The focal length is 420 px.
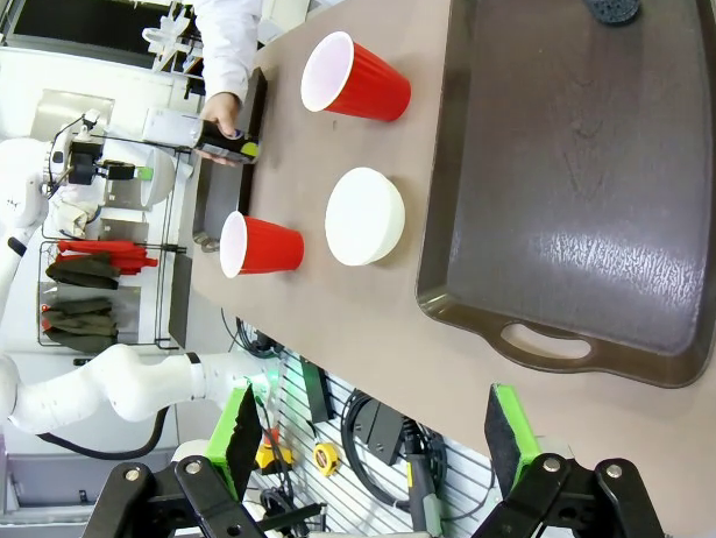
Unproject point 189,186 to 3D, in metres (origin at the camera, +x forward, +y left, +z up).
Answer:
(3.981, 1.700, 0.828)

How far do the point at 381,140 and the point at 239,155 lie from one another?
1.030 feet

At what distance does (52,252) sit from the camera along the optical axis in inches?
126.94

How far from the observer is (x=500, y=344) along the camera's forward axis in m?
0.345

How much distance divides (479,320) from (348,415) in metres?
0.430

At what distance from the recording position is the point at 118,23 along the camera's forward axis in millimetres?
2989

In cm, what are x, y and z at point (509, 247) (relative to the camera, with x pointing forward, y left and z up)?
(37.2, -13.9, 2.0)

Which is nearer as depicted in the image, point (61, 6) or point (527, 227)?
point (527, 227)

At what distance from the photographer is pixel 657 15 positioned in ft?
0.816

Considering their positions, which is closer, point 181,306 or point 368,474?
point 368,474

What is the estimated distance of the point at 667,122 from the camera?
255 millimetres

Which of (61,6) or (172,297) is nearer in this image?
(61,6)

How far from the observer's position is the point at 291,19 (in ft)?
7.586

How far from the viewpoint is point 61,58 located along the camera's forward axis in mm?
2795

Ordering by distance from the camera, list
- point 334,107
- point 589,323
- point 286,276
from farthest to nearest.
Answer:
point 286,276
point 334,107
point 589,323

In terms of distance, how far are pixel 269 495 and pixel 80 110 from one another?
3.722m

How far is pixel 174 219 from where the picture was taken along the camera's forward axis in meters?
4.032

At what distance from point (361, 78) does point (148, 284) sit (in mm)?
4177

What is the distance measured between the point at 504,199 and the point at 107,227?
415.0cm

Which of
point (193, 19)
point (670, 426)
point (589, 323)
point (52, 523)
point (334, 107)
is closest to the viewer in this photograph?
point (670, 426)

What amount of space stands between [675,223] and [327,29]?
23.92 inches

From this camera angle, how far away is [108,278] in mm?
3629

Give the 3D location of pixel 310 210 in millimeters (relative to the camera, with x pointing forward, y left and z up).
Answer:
(636, 73, 89)
